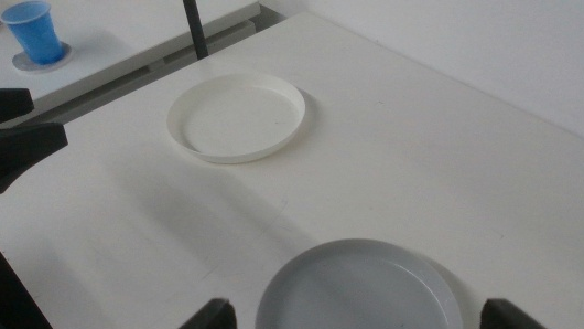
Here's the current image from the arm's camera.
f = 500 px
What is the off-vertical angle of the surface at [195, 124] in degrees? 90
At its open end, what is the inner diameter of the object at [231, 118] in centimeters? 17
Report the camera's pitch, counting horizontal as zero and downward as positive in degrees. 42
